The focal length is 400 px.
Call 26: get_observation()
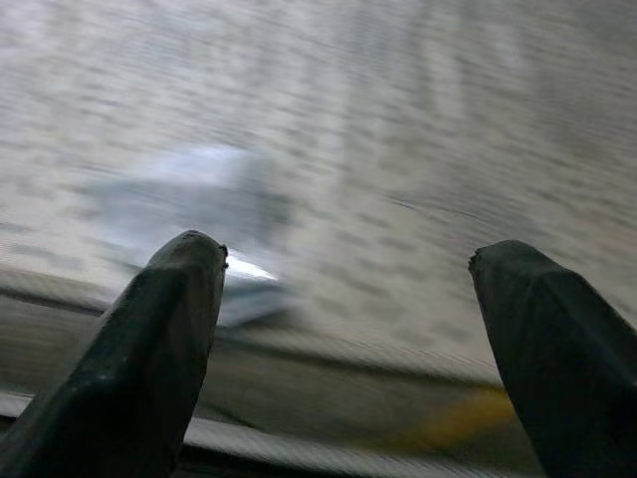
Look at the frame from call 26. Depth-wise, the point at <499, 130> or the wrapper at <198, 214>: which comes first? the wrapper at <198, 214>
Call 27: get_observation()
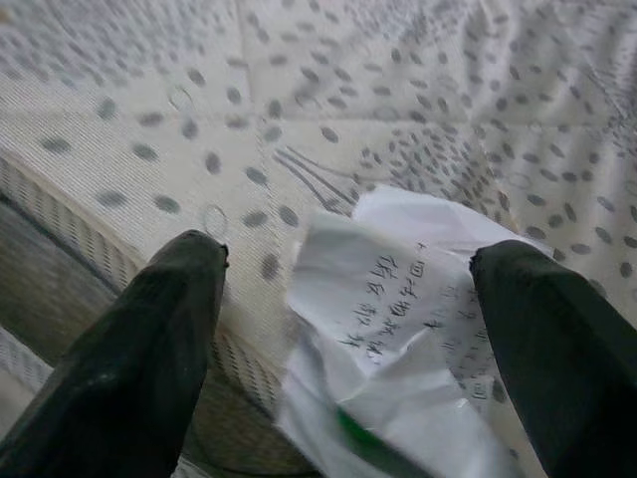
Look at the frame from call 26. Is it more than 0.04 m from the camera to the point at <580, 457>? yes
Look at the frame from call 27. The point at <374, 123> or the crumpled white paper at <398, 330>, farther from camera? the point at <374, 123>
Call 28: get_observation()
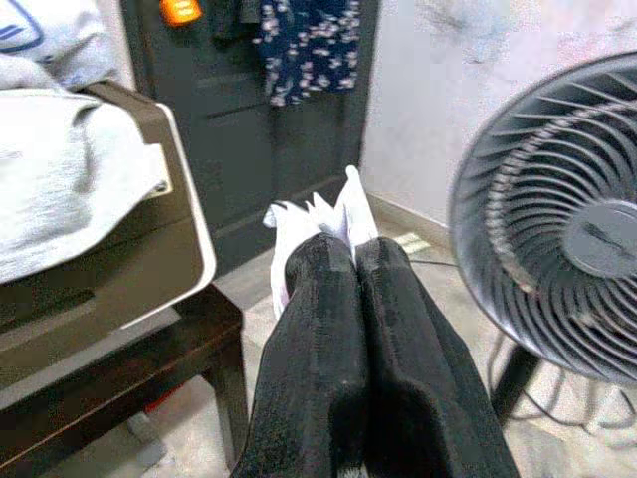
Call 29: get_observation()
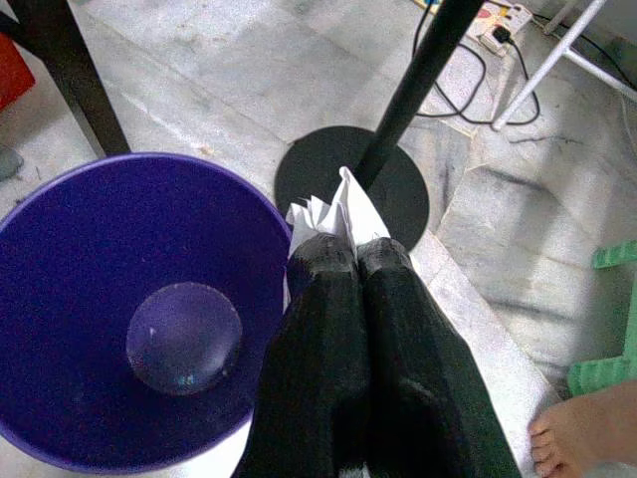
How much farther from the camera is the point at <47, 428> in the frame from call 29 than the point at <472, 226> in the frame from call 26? 0.100 m
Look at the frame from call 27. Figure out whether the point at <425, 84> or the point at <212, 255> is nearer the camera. the point at <212, 255>
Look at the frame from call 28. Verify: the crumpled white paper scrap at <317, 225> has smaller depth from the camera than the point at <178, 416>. yes
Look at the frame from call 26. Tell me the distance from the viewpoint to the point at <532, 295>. 0.075 m
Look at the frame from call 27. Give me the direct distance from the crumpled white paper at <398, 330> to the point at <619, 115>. 0.203 m
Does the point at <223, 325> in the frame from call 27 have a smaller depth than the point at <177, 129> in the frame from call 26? yes
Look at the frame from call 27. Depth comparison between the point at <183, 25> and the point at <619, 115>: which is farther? the point at <619, 115>
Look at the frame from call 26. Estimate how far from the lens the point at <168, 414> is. 0.067 m
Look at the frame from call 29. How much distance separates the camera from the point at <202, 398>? 0.538 m
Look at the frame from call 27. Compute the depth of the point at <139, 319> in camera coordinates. 0.062 m
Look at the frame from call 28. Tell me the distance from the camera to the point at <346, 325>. 0.064 m
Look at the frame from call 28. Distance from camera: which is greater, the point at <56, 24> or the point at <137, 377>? the point at <137, 377>
